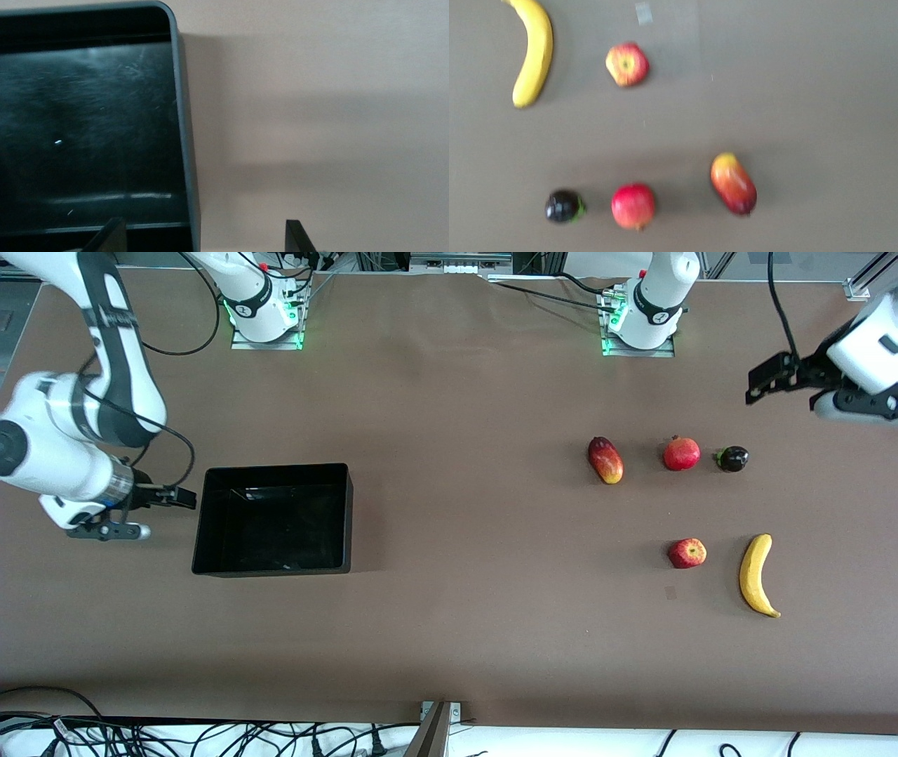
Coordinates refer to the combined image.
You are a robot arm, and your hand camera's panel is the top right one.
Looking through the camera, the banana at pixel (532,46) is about 536 millimeters away.
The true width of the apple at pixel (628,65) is 64 millimeters.
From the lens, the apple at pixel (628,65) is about 527 millimeters away.
